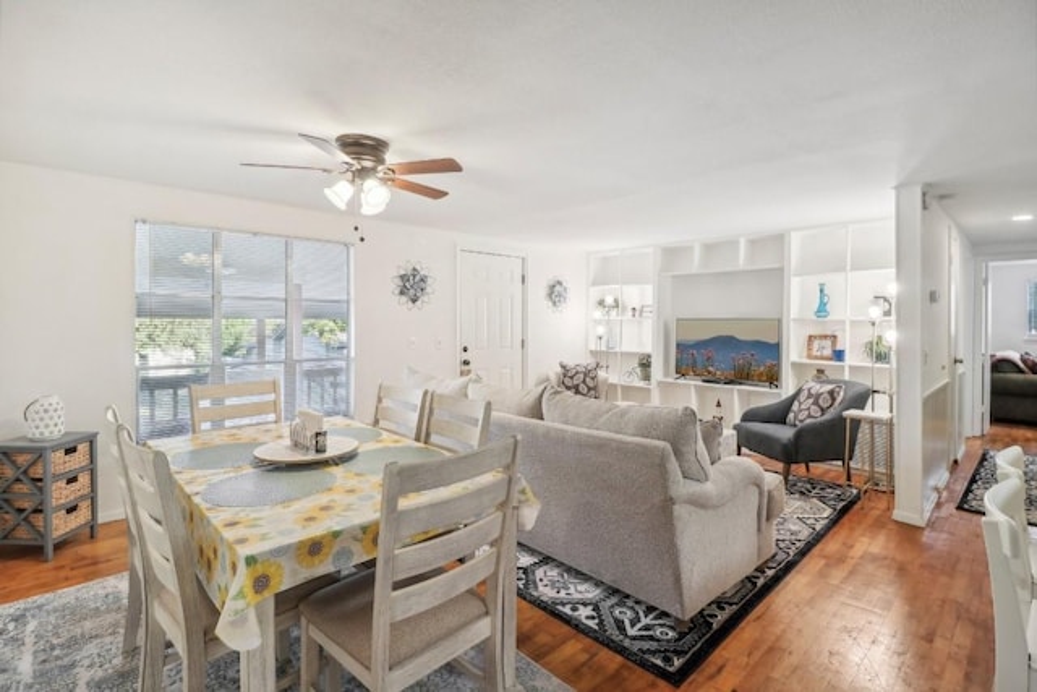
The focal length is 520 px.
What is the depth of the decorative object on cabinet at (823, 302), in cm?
496.1
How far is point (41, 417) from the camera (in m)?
3.025
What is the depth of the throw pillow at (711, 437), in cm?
250.2
